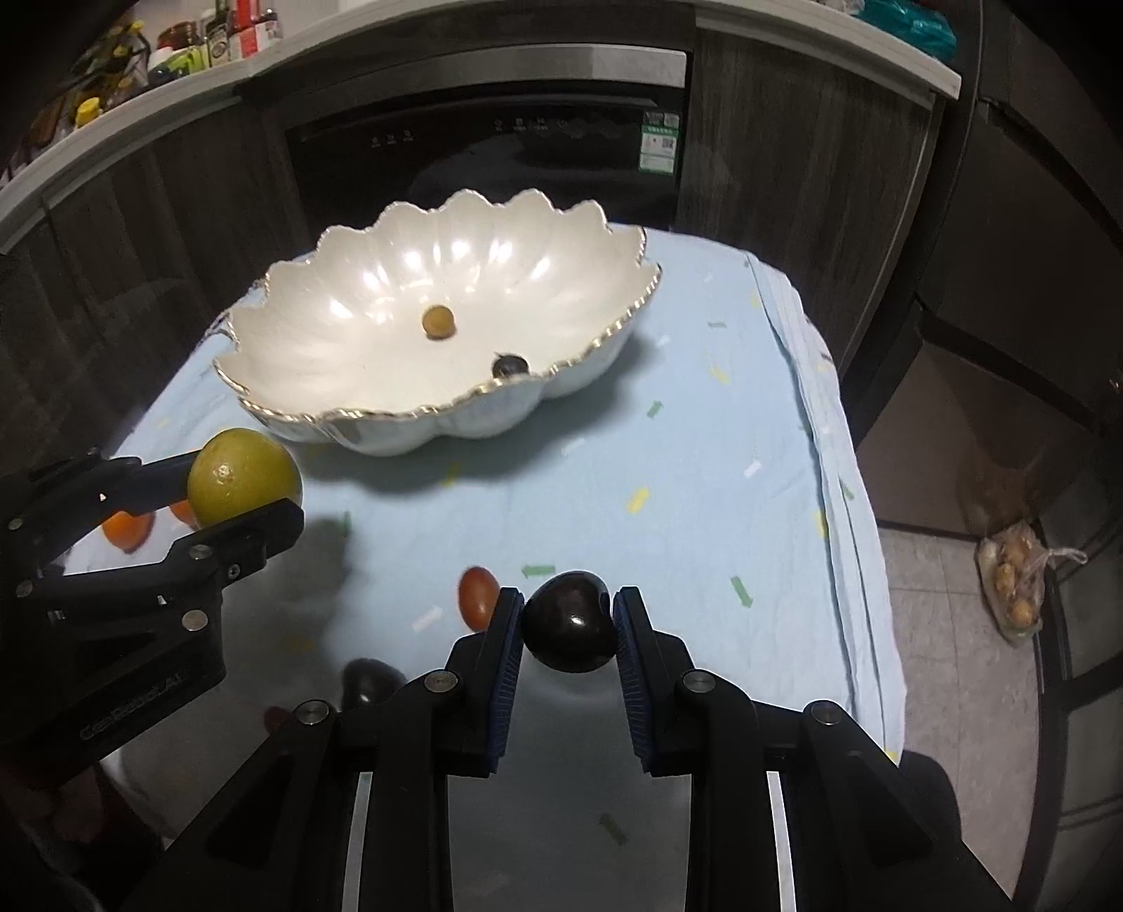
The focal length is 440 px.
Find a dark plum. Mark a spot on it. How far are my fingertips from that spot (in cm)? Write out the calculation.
Where the fingertips would meet: at (574, 605), depth ≈ 12.9 cm
Dark plum: at (569, 621), depth ≈ 10.7 cm
Forward = object depth − fingertip depth = 10.7 − 12.9 = -2.2 cm
Right of the fingertips ≈ -0.1 cm
Down from the fingertips ≈ -0.2 cm
Total distance = √(forward² + right² + down²) = √((-2.2)² + (-0.1)² + (-0.2)²) = 2.2 cm
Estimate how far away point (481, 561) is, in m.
0.188
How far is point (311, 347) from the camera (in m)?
0.263
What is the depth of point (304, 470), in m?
0.218
